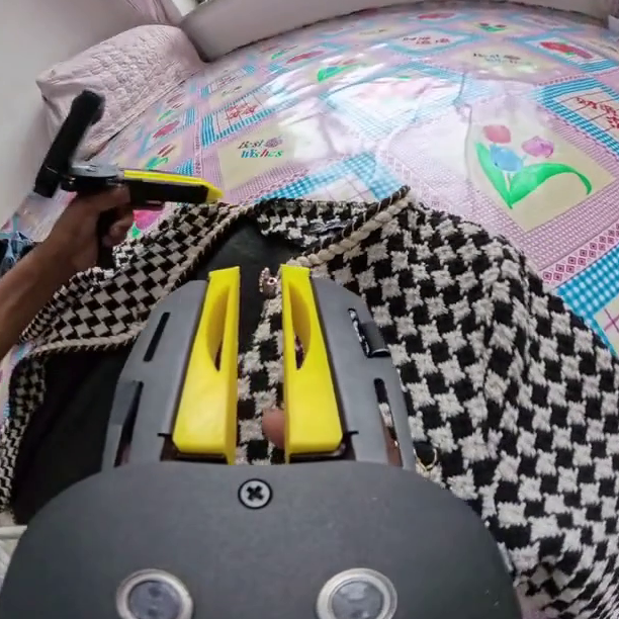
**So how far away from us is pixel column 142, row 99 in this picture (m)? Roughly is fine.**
About 1.20 m.

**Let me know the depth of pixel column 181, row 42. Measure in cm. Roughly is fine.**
About 119 cm.

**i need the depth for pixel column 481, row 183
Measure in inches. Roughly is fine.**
About 10 in.

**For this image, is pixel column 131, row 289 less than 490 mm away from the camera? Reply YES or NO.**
YES.

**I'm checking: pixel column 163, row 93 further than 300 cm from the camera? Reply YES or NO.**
NO.

